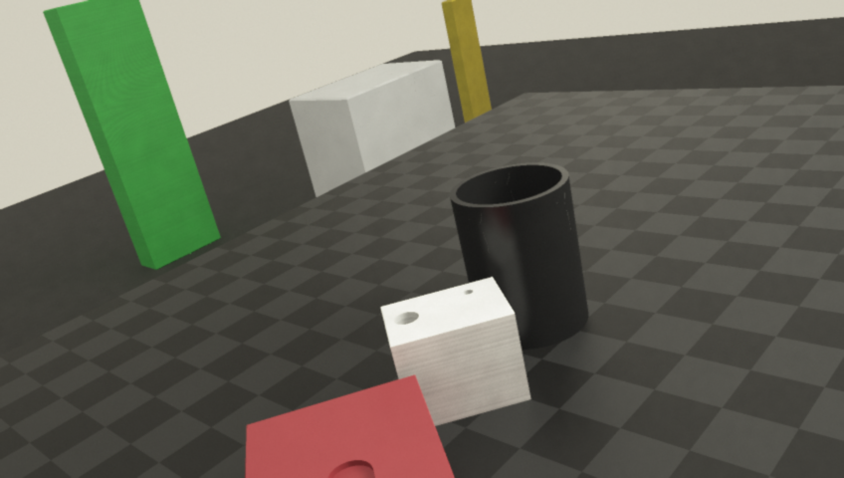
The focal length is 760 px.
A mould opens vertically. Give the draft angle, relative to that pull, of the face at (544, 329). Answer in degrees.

0

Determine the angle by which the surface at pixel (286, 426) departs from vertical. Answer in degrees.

90

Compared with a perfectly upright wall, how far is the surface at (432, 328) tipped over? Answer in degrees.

90

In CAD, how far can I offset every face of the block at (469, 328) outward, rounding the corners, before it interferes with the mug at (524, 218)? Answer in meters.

0.009

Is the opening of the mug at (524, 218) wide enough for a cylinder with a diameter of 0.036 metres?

Yes.

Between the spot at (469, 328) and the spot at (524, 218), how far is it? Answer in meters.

0.082

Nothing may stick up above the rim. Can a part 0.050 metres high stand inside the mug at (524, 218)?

Yes.

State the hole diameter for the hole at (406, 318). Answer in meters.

0.016

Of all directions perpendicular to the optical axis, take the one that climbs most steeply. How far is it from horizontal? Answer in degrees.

68

